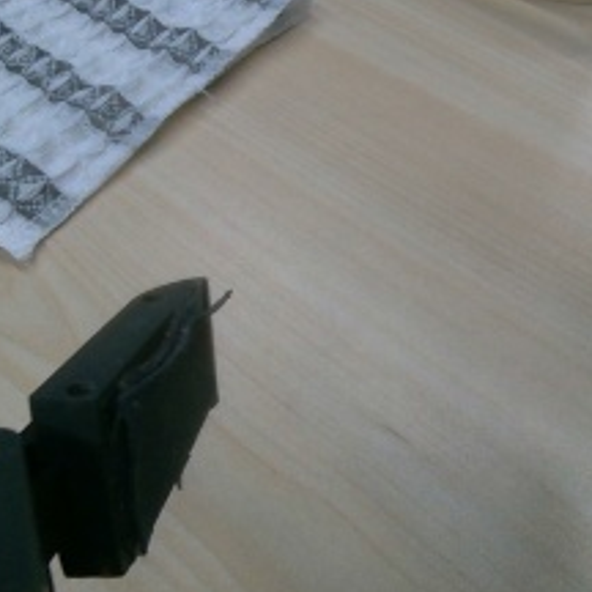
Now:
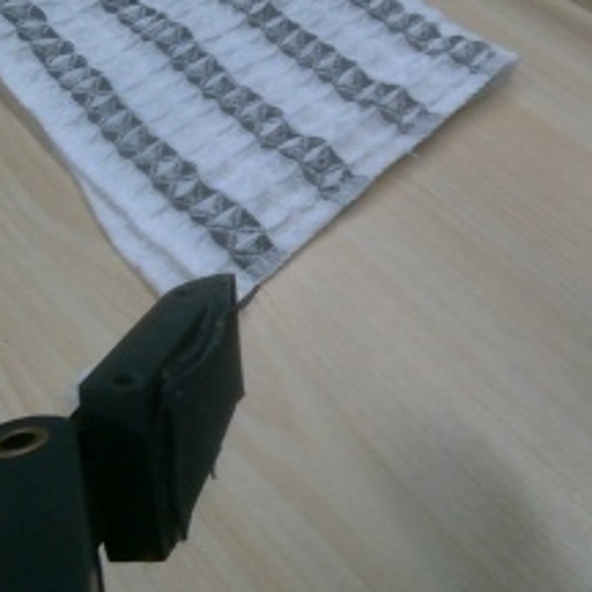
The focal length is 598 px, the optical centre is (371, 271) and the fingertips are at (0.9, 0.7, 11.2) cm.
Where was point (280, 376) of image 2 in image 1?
[70, 315]
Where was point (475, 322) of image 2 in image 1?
[268, 240]
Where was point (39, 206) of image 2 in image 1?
out of view
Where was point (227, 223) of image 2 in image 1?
[8, 175]
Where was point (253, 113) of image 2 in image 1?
[41, 69]
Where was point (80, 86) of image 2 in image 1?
out of view
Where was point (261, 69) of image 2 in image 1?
[52, 28]
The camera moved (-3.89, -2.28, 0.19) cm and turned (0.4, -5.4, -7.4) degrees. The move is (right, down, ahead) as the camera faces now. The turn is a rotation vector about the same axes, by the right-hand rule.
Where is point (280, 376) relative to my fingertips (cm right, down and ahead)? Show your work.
Same point in image 1: (70, 315)
Lens distortion: small
With the camera's turn undone = (70, 315) rotated by (-0.4, 5.4, 7.4) degrees = (134, 283)
Disparity in x = 134 - 280 = -146 px
Pixels from centre = 134 - 371 = -237 px
Depth = (focal length × move right - pixels from centre × move ahead) / disparity = (598 × (-3.89) - (-237) × 0.19) / (-146) = (-2326.22 - (-45.03)) / (-146) = -2281.19 / (-146) = 15.6 cm
Right of the camera = (x - centre x) × depth / focal length = (280 - 371) × 15.6 / 598 = -2.4 cm
Down from the camera = (y - centre y) × depth / focal length = (376 - 271) × 15.6 / 598 = 2.7 cm
Offset = (right, down, depth) - fingertips = (-2.4, 2.7, 15.6) - (0.9, 0.7, 11.2) = (-3.3, 2.0, 4.4) cm
Would the fingertips close on that exact spot? no
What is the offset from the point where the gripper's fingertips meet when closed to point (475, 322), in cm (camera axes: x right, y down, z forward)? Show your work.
Same point in image 1: (268, 240)
Lens distortion: small
With the camera's turn undone = (268, 240) rotated by (-0.4, 5.4, 7.4) degrees = (330, 235)
Disparity in x = 330 - 475 = -145 px
Pixels from centre = 330 - 371 = -41 px
Depth = (focal length × move right - pixels from centre × move ahead) / disparity = (598 × (-3.89) - (-41) × 0.19) / (-145) = (-2326.22 - (-7.79)) / (-145) = -2318.43 / (-145) = 16.0 cm
Right of the camera = (x - centre x) × depth / focal length = (475 - 371) × 16.0 / 598 = 2.8 cm
Down from the camera = (y - centre y) × depth / focal length = (322 - 271) × 16.0 / 598 = 1.4 cm
Offset = (right, down, depth) - fingertips = (2.8, 1.4, 16.0) - (0.9, 0.7, 11.2) = (1.9, 0.7, 4.8) cm
Would the fingertips close on that exact spot? no
